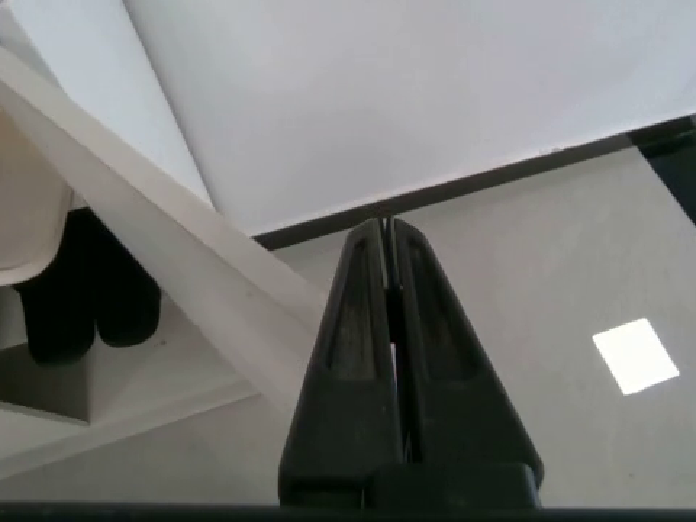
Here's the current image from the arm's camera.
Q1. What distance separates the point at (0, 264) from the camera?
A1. About 35.7 centimetres

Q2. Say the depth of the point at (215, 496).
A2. About 88.3 centimetres

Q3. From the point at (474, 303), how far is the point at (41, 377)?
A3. About 83.5 centimetres

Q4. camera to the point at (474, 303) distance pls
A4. About 104.6 centimetres

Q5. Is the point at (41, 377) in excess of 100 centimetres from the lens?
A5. No

